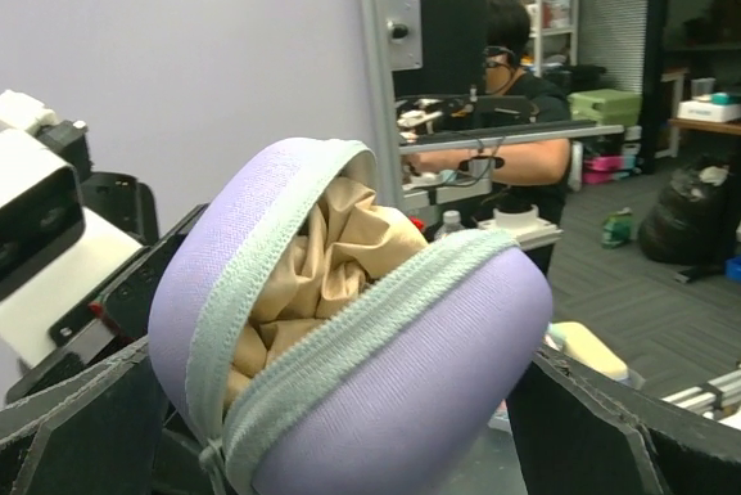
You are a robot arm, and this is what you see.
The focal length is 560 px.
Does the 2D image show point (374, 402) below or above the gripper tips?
below
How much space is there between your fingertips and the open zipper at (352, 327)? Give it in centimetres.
approximately 5.9 cm
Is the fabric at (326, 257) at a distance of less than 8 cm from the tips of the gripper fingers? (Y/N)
Y
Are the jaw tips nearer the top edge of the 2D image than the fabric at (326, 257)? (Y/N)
N
